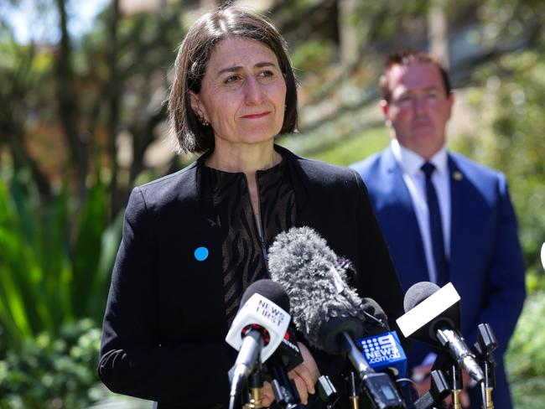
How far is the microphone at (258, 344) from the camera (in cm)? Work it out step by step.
Edge pixels: (279, 284), (229, 407)
Physical span parallel to the image plane ~ 32.8 cm
Apparent span = sqrt((279 - 229)**2 + (407 - 284)**2) = 133 px
Focal length ~ 890 px
Distance = focal length * physical span / apparent span = 890 * 32.8 / 133 = 219.5 cm
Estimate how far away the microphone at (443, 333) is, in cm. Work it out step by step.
Edge pixels: (449, 282), (479, 382)
Physical span parallel to the image plane ~ 28.5 cm
Apparent span = sqrt((479 - 449)**2 + (382 - 282)**2) = 104 px
Distance = focal length * physical span / apparent span = 890 * 28.5 / 104 = 243.9 cm
